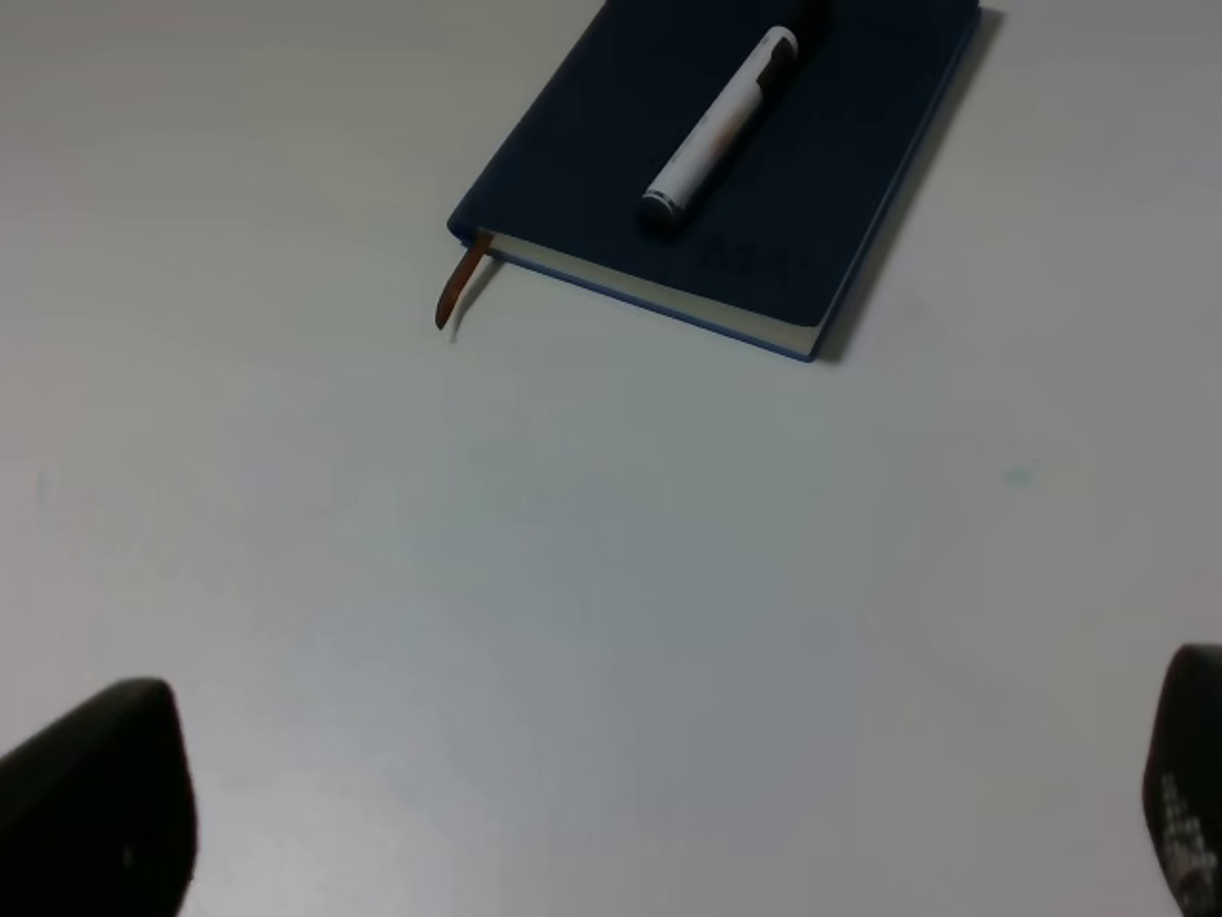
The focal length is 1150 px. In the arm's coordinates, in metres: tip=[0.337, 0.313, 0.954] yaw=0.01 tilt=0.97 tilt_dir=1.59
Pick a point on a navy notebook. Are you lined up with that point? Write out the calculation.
Navy notebook: pixel (760, 266)
Going straight down, the gripper lands: below the image
Offset right in the image ≈ 0.047 m
Offset up in the image ≈ 0.245 m
Image right, in the arm's axes = (cos(yaw), sin(yaw)) = (cos(0.01), sin(0.01)) = (1.000, 0.010)
Image up, in the arm's axes = (-sin(yaw), cos(yaw)) = (-0.010, 1.000)
Move = offset right × image right + offset up × image up = 0.047 × (1.000, 0.010) + 0.245 × (-0.010, 1.000) = (0.045, 0.245) m
Goal = tip + move = (0.337, 0.313) + (0.045, 0.245) = (0.382, 0.558) m
Length of the move = √(0.045² + 0.245²) = 0.249 m
Lined up (within 0.02 m)? 0.249 ≥ 0.02, so no
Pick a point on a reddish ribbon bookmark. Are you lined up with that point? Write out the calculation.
Reddish ribbon bookmark: pixel (455, 285)
Going straight down, the gripper lands: below the image
Offset right in the image ≈ -0.066 m
Offset up in the image ≈ 0.248 m
Image right, in the arm's axes = (cos(yaw), sin(yaw)) = (cos(0.01), sin(0.01)) = (1.000, 0.010)
Image up, in the arm's axes = (-sin(yaw), cos(yaw)) = (-0.010, 1.000)
Move = offset right × image right + offset up × image up = -0.066 × (1.000, 0.010) + 0.248 × (-0.010, 1.000) = (-0.068, 0.247) m
Goal = tip + move = (0.337, 0.313) + (-0.068, 0.247) = (0.269, 0.560) m
Length of the move = √((-0.068)² + 0.247²) = 0.256 m
Lined up (within 0.02 m)? 0.256 ≥ 0.02, so no
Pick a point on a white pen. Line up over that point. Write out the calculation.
White pen: pixel (770, 65)
Going straight down, the gripper lands: below the image
Offset right in the image ≈ 0.056 m
Offset up in the image ≈ 0.334 m
Image right, in the arm's axes = (cos(yaw), sin(yaw)) = (cos(0.01), sin(0.01)) = (1.000, 0.010)
Image up, in the arm's axes = (-sin(yaw), cos(yaw)) = (-0.010, 1.000)
Move = offset right × image right + offset up × image up = 0.056 × (1.000, 0.010) + 0.334 × (-0.010, 1.000) = (0.053, 0.335) m
Goal = tip + move = (0.337, 0.313) + (0.053, 0.335) = (0.390, 0.648) m
Length of the move = √(0.053² + 0.335²) = 0.339 m
Lined up to begin with (within 0.02 m)? 0.339 ≥ 0.02, so no
